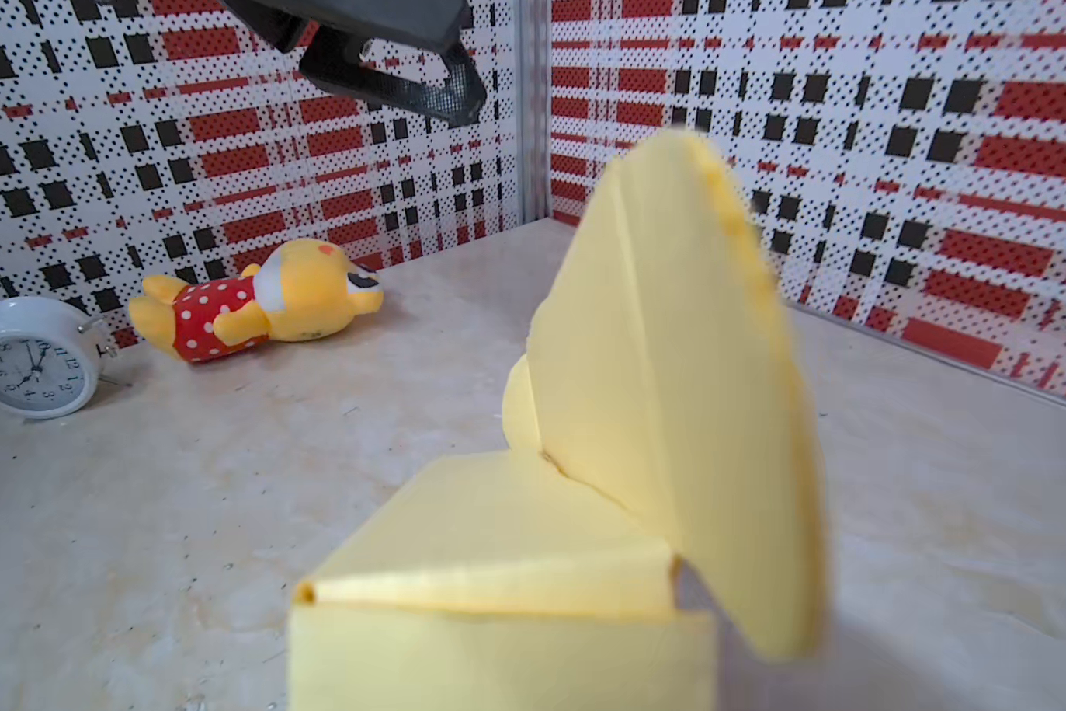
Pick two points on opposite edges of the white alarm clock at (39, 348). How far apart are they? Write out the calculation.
Actual size ≈ 9.5 cm
Edge pixels: (14, 413), (59, 301)
Size in the image = √((59 - 14)² + (413 - 301)²) = 121 px
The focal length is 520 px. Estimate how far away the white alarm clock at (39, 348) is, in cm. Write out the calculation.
Distance from the camera = focal length × actual size / size in the image = 520 × 9.5 / 121 = 40.8 cm
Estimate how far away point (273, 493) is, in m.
0.349
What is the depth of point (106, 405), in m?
0.446
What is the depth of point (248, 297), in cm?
46.4
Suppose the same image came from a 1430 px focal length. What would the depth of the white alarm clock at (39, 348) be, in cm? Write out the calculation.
Distance from the camera = focal length × actual size / size in the image = 1430 × 9.5 / 121 = 112.3 cm
